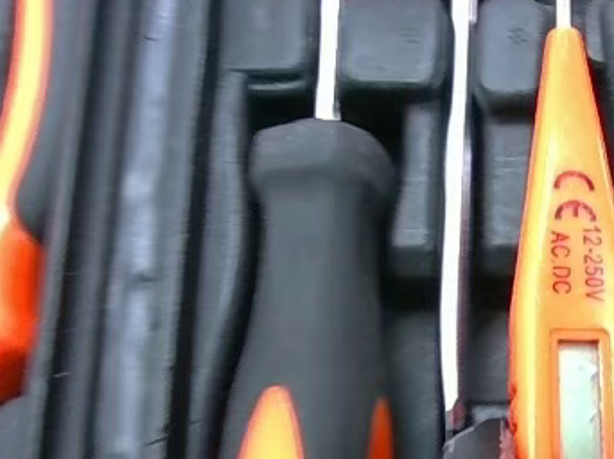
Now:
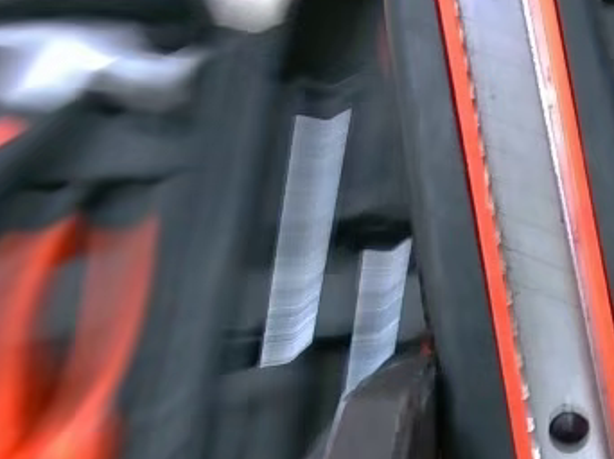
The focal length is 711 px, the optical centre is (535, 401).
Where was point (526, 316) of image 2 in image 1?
moved
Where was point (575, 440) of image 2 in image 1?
moved
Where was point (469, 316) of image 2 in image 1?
moved
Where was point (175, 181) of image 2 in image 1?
out of view
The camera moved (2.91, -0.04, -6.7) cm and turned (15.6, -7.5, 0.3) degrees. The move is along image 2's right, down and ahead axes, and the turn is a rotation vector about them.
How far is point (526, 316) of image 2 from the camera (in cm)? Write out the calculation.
Same point in image 1: it moved, so can't triangulate
Depth by eye: about 9.0 cm
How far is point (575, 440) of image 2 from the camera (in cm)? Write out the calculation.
Same point in image 1: it moved, so can't triangulate
Depth by eye: about 8.4 cm
